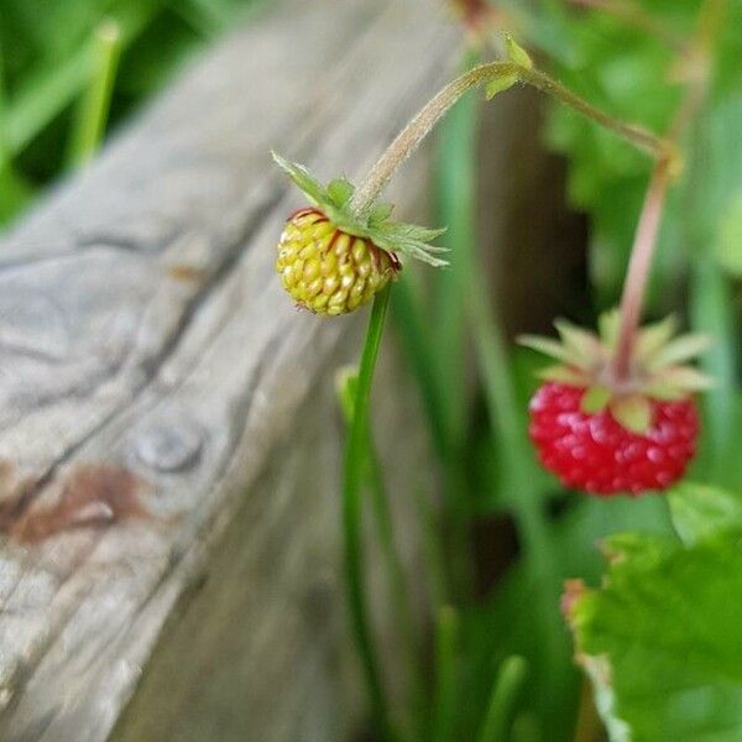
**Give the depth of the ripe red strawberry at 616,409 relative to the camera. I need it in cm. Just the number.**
14.8

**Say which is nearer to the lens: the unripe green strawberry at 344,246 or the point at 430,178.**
unripe green strawberry at 344,246

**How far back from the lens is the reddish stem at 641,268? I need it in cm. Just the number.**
14.7

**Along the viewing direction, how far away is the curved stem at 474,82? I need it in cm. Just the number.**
11.7

